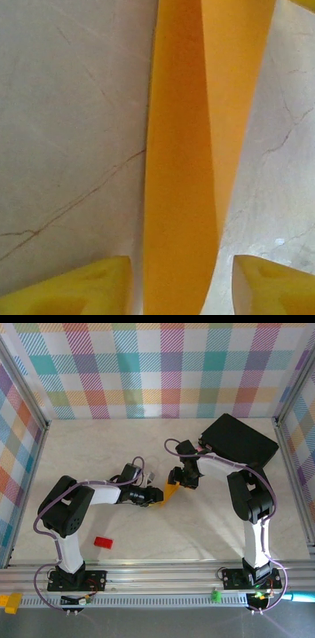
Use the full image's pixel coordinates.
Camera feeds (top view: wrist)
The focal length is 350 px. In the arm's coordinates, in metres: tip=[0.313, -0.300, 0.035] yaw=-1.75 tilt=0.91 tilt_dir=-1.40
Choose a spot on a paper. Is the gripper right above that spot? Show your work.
Paper: at (184, 195)
Spot straight below the gripper: (152, 261)
Gap right in the picture: about 0.010 m
Gap up in the picture: about 0.018 m
Picture right, in the arm's axes = (cos(yaw), sin(yaw)) = (cos(-1.75), sin(-1.75)) = (-0.178, -0.984)
Picture up, in the arm's axes = (-sin(yaw), cos(yaw)) = (0.984, -0.178)
Move = gap right * picture right + gap up * picture up = 0.010 * (-0.178, -0.984) + 0.018 * (0.984, -0.178) = (0.016, -0.013) m
Target = tip + move = (0.313, -0.300) + (0.016, -0.013) = (0.329, -0.313) m
Length of the move = sqrt(0.016^2 + (-0.013)^2) = 0.021 m
Lined up (within 0.02 m)? 0.021 >= 0.02, so no
